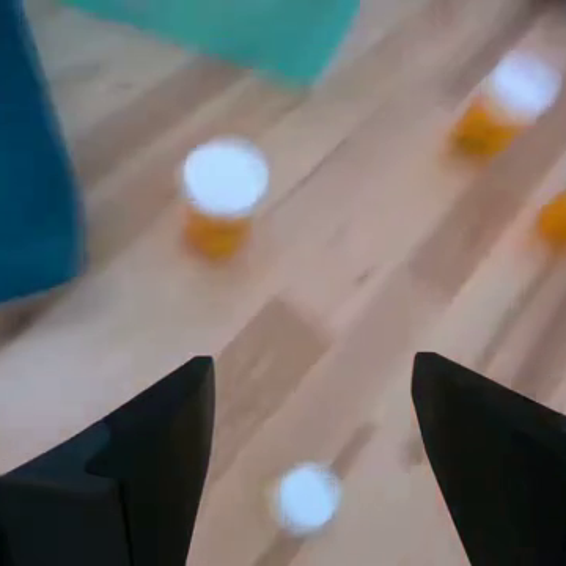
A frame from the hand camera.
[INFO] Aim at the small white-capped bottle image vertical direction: down
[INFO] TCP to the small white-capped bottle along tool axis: 83 mm
